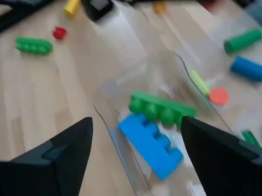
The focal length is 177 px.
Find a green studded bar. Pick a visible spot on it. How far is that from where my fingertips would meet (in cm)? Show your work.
Where the fingertips would meet: pixel (138, 128), depth ≈ 10.9 cm
Green studded bar: pixel (162, 107), depth ≈ 33.6 cm
Forward = object depth - fingertip depth = 33.6 - 10.9 = 22.7 cm
Right of the fingertips ≈ 6.9 cm
Down from the fingertips ≈ 0.0 cm
Straight-line distance = sqrt(forward^2 + right^2 + down^2) = sqrt(22.7^2 + 6.9^2 + 0.0^2) = 23.7 cm
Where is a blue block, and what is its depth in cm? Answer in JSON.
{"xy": [151, 139], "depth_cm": 33.0}
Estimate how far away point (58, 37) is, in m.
0.552
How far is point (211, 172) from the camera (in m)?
0.077
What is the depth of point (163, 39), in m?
0.441
